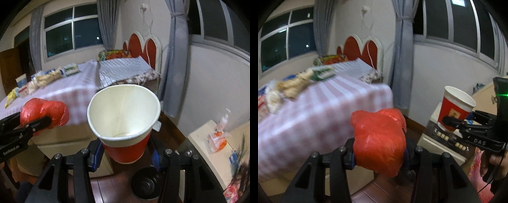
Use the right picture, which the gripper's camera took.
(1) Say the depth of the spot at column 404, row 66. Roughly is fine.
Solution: 29 in.
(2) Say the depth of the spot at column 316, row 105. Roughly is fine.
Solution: 6 in.
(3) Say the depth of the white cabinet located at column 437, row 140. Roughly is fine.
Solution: 22 in.
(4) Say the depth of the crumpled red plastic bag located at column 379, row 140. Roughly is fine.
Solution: 3 in.
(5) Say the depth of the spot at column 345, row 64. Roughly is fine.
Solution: 54 in.
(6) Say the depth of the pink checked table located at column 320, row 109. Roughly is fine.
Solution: 5 in.
